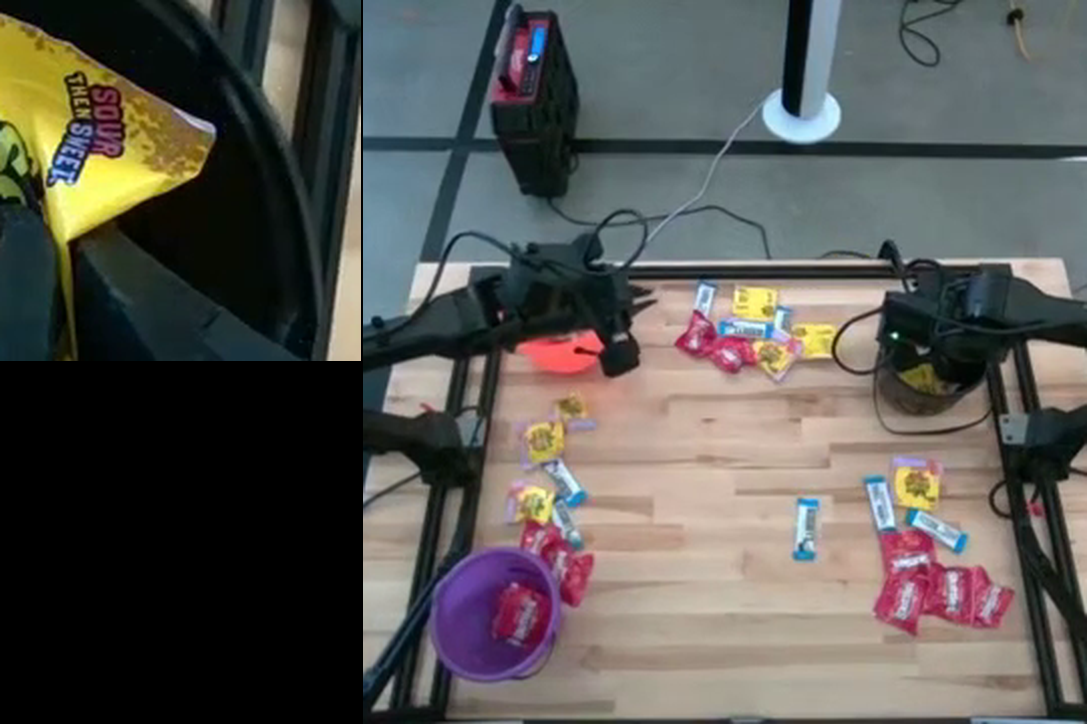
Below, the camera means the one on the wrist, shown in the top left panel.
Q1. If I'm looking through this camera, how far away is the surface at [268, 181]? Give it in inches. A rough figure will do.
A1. 8

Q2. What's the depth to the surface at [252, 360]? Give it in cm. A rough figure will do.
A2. 7

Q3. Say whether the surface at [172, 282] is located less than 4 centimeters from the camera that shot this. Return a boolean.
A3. false

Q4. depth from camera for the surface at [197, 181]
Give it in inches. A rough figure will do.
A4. 8

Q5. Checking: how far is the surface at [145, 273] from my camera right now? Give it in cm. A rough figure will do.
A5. 9

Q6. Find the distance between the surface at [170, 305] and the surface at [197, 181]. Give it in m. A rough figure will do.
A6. 0.13

